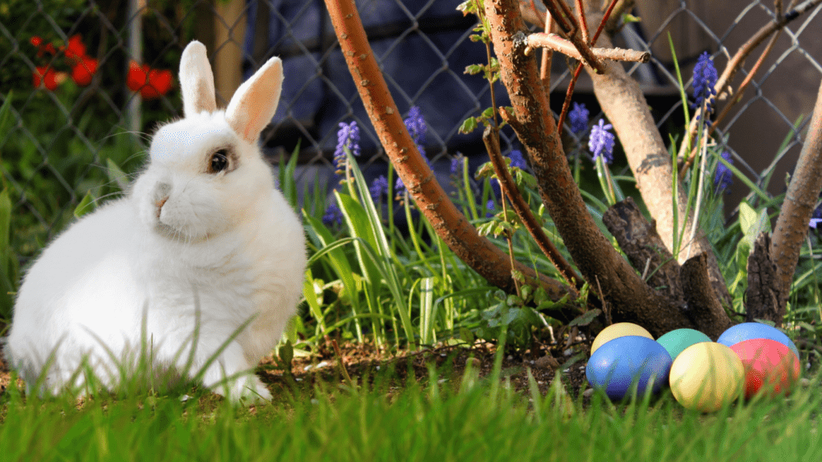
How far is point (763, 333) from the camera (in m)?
3.644
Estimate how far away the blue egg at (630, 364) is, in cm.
361.3
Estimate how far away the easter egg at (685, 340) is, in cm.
365.2
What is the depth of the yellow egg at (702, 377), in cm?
358.8
